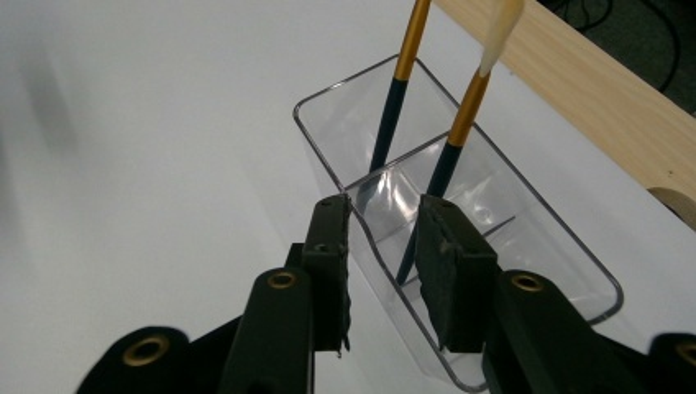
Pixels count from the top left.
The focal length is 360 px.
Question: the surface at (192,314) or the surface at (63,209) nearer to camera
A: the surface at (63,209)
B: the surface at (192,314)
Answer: B

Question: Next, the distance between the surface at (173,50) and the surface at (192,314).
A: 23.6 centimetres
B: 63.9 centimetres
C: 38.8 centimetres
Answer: A

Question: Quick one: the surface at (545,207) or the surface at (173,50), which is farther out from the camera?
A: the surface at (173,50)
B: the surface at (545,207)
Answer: A

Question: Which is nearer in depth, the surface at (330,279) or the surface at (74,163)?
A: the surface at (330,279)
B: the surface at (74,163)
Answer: A

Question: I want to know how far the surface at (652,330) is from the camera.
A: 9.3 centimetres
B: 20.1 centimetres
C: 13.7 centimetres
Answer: B

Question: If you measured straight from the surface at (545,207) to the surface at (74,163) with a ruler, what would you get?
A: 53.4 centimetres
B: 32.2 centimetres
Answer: B

